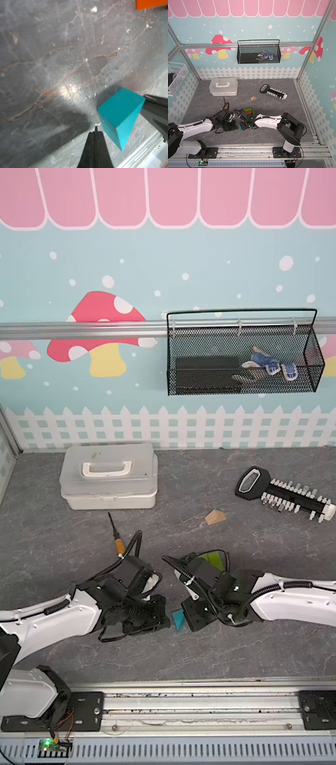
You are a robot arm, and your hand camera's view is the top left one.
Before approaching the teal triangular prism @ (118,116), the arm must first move 2.2 cm right and 2.2 cm up.
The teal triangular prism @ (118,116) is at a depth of 9.0 cm.
